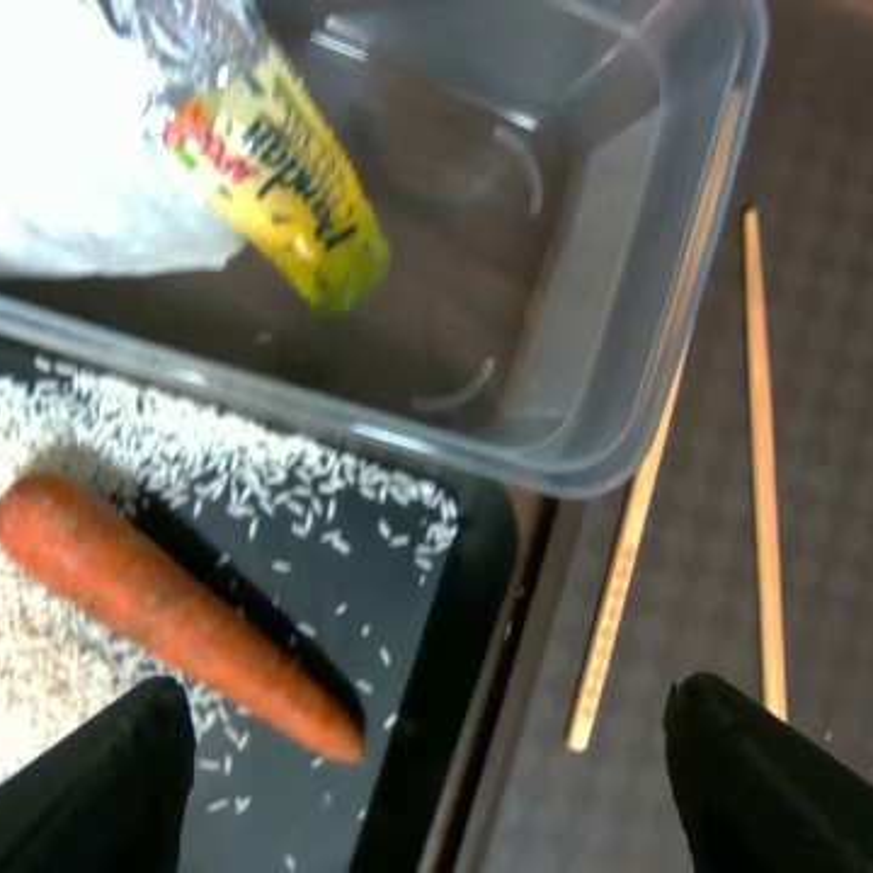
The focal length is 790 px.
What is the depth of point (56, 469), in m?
0.243
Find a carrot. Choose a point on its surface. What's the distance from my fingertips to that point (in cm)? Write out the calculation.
Where the fingertips would meet: at (425, 717), depth ≈ 9.5 cm
Carrot: at (64, 534), depth ≈ 21.8 cm
Forward = object depth - fingertip depth = 21.8 - 9.5 = 12.3 cm
Right of the fingertips ≈ -10.1 cm
Down from the fingertips ≈ -0.7 cm
Distance = sqrt(forward^2 + right^2 + down^2) = sqrt(12.3^2 + (-10.1)^2 + (-0.7)^2) = 15.9 cm
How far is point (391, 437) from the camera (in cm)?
16.8
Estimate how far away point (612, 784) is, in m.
0.280
